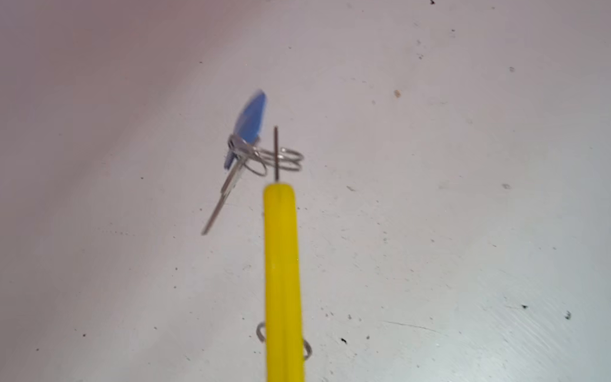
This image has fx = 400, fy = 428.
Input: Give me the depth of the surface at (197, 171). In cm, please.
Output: About 38.0 centimetres
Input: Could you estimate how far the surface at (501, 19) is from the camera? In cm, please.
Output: About 46.9 centimetres
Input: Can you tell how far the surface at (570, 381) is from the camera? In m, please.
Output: About 0.341 metres
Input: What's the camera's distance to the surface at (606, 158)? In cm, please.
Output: About 42.0 centimetres
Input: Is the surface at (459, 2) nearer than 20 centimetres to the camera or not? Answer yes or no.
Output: No
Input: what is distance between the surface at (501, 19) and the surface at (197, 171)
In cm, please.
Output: About 36.4 centimetres
